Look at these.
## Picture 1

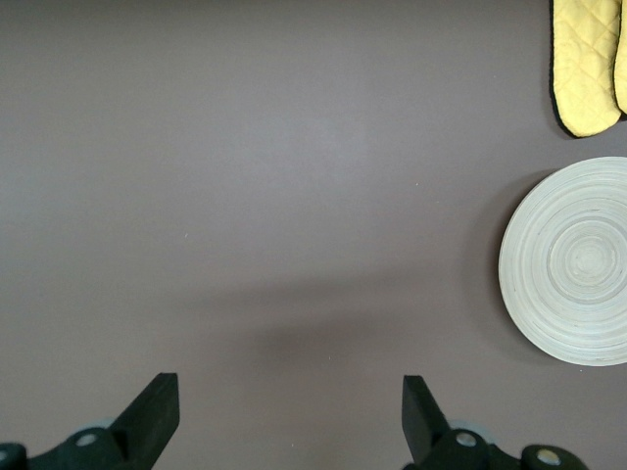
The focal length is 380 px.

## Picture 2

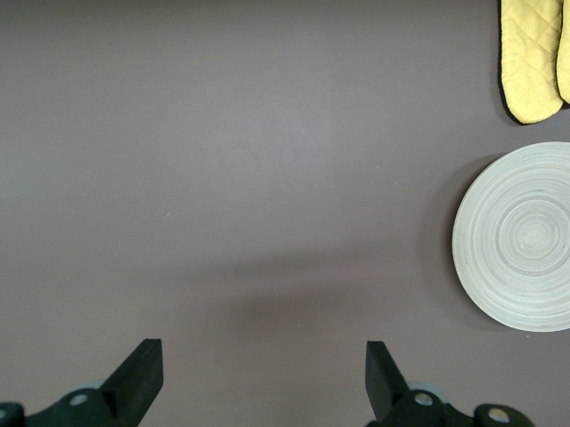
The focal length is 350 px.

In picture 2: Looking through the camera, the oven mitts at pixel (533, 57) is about 522 millimeters away.
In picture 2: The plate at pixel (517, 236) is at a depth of 548 millimeters.
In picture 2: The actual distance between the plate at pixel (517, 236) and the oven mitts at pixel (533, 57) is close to 276 millimeters.
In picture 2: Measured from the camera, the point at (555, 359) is 580 millimeters away.
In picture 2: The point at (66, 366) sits 575 millimeters from the camera.
